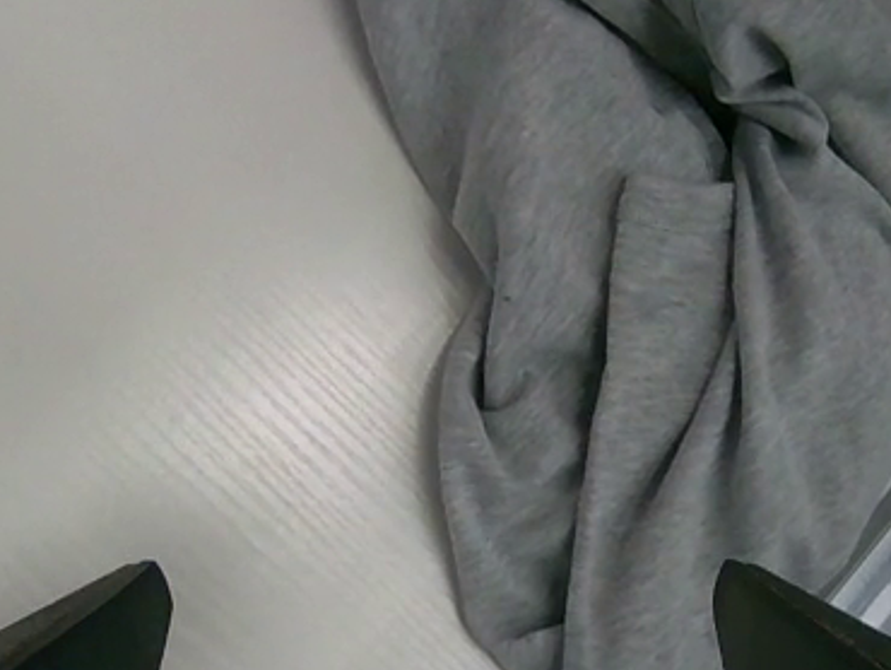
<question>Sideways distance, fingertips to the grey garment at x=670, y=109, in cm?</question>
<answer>Roughly 7.1 cm to the right for the grey garment at x=670, y=109.</answer>
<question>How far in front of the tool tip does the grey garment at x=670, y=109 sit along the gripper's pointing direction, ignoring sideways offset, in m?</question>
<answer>Approximately 0.196 m.</answer>
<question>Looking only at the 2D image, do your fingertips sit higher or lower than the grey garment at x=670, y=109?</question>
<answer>The fingertips are lower in the 2D image.</answer>
